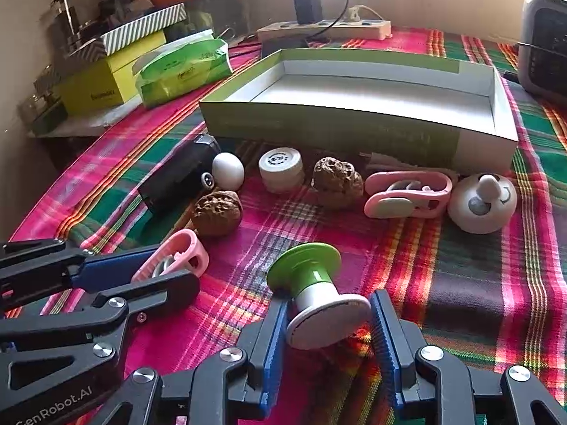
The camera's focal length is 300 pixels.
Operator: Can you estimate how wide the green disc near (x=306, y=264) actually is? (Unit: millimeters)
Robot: 16
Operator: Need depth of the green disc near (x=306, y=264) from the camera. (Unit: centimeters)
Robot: 11.7
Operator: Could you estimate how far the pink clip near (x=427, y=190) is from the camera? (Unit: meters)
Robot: 0.153
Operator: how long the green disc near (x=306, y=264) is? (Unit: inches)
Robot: 1.3
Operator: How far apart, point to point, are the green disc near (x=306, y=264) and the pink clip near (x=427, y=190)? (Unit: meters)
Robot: 0.079
